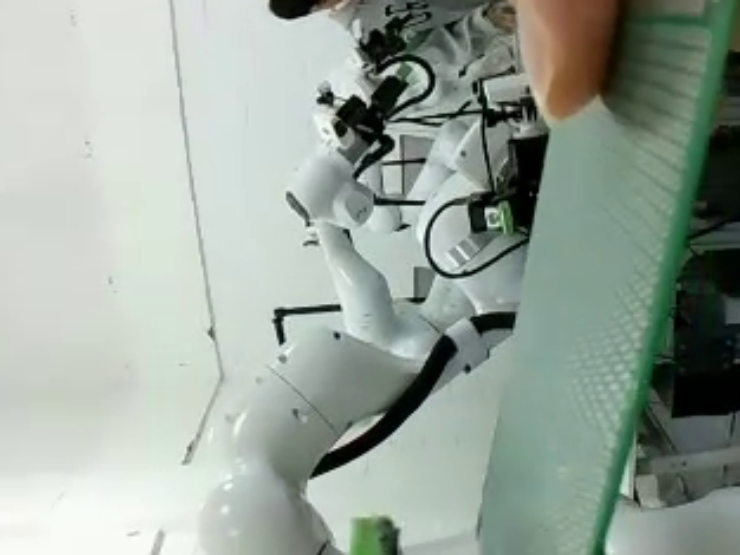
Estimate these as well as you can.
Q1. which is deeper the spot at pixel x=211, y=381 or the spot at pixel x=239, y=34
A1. the spot at pixel x=211, y=381

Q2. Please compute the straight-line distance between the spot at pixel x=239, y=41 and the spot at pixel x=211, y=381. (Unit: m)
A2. 2.23 m

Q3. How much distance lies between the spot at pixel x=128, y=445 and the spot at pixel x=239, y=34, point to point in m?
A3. 2.50 m

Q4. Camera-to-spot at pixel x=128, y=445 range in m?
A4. 4.89 m

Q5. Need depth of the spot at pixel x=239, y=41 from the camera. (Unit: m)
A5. 4.80 m

